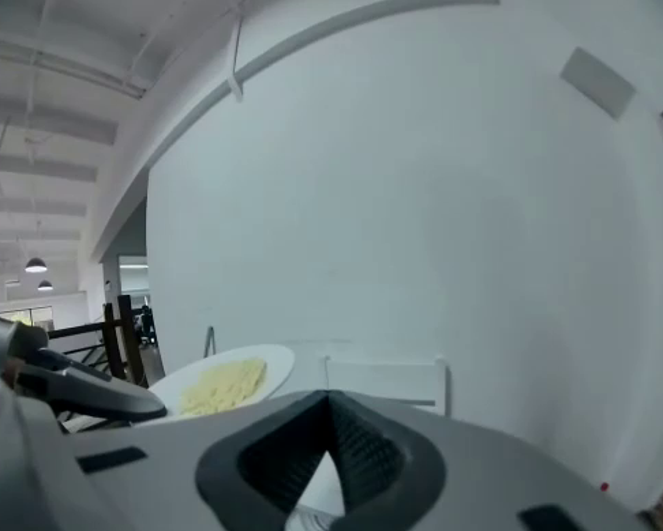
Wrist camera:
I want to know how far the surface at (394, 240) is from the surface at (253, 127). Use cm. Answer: About 70.6 centimetres.
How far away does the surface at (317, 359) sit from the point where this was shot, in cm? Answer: About 58.4 centimetres.
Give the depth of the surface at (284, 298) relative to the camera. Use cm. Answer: About 64.1 centimetres.
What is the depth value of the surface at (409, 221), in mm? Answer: About 494 millimetres.
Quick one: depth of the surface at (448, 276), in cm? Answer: About 45.3 centimetres.
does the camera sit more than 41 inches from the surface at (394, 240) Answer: No.
